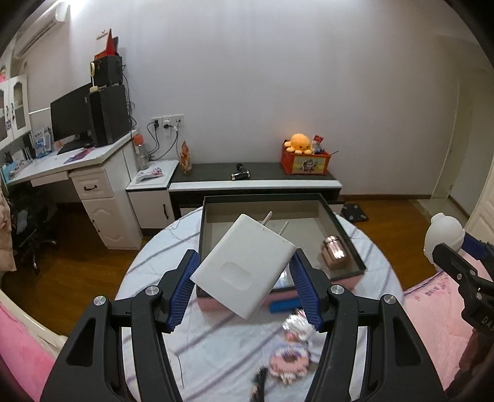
(1) is the flat white charger at (244, 269) over 80 millimetres wide
Write 1 for yes and 0 for no.
Solution: 0
(2) Which is the more distant of the flat white charger at (244, 269) and the low cabinet at (256, 181)?
Solution: The low cabinet
(3) What distance separates the copper tin at (333, 252) from the camera? Write numbers in words.
Solution: Three hundred fourteen millimetres
